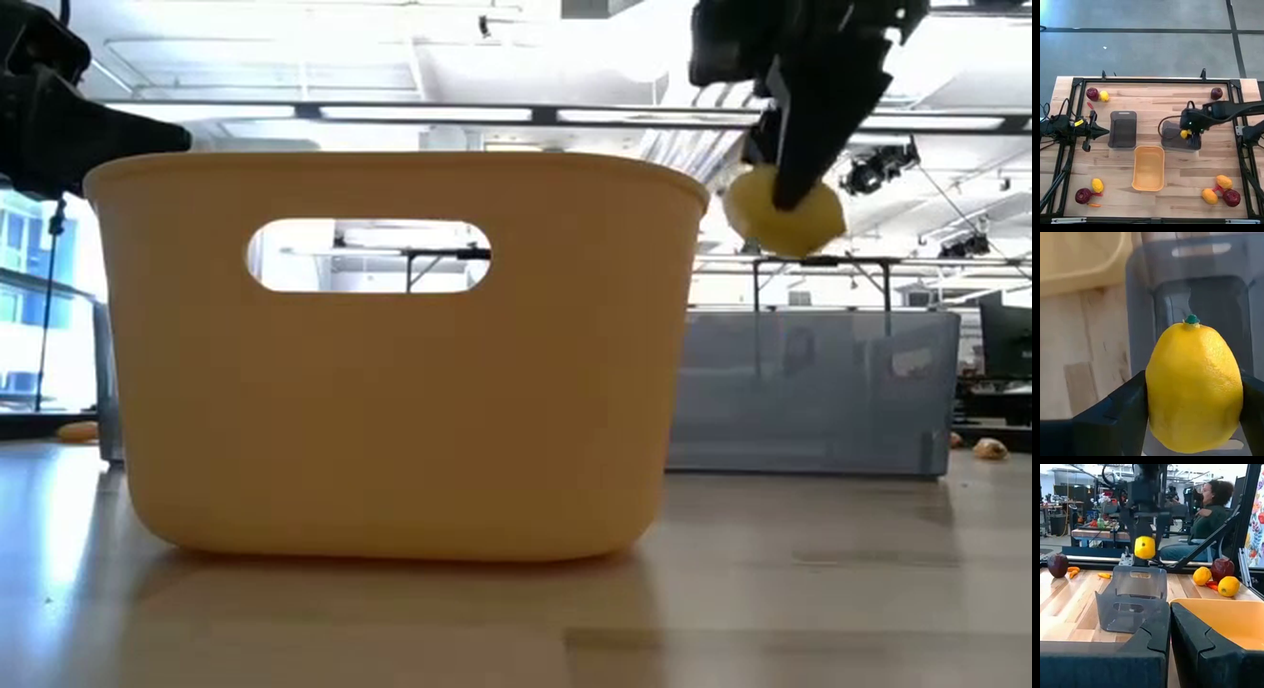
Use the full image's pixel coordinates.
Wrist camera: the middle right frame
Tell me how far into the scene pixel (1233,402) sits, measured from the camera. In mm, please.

approx. 81 mm

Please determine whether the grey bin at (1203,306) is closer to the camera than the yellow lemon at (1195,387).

no

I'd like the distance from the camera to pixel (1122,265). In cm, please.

approx. 25.3 cm

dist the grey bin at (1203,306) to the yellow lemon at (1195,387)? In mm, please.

approx. 189 mm

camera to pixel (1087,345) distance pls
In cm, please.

approx. 28.1 cm

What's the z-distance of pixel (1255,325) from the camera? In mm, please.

approx. 238 mm

